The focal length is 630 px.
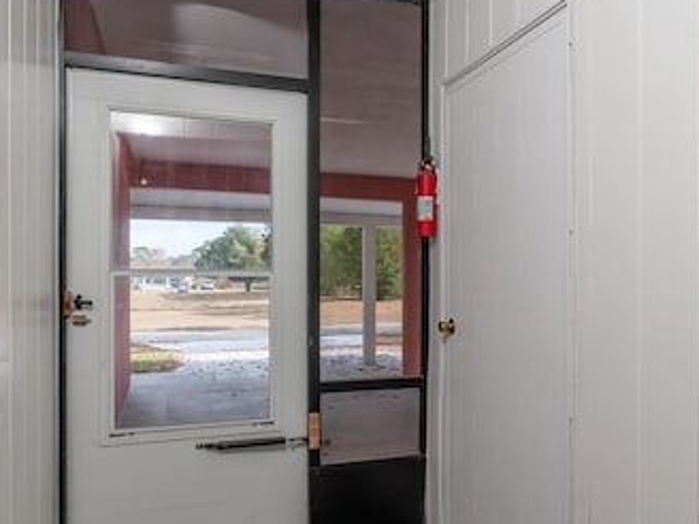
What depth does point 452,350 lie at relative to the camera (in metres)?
2.75

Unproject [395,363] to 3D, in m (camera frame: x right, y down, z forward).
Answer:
(0.23, 0.48, 3.01)

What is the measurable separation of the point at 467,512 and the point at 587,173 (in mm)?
1529

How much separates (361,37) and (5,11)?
1.73m

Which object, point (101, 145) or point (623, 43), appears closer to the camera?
point (623, 43)

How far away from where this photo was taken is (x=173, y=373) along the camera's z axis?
2.77m

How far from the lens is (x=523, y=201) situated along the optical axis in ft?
7.26

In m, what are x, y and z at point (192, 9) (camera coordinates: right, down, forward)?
(-0.67, -1.11, 2.89)

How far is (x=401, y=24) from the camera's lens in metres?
3.07

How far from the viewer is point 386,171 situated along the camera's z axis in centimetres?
351

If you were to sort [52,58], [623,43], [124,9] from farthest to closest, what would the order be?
[124,9] > [52,58] > [623,43]

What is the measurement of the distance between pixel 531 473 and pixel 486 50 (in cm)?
160

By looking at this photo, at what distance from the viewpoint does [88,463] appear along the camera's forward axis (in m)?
2.63

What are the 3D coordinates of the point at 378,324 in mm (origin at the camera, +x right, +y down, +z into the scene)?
(153, 309, 3108)

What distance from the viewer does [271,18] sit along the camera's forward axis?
295cm

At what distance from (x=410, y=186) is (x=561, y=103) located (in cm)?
128

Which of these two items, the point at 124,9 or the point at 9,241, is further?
the point at 124,9

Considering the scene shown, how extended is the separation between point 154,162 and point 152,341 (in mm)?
750

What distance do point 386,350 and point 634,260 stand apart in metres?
1.61

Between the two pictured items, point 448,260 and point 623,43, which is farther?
point 448,260

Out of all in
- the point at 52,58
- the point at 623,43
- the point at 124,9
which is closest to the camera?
the point at 623,43

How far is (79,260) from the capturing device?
8.65 ft

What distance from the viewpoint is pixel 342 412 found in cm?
294
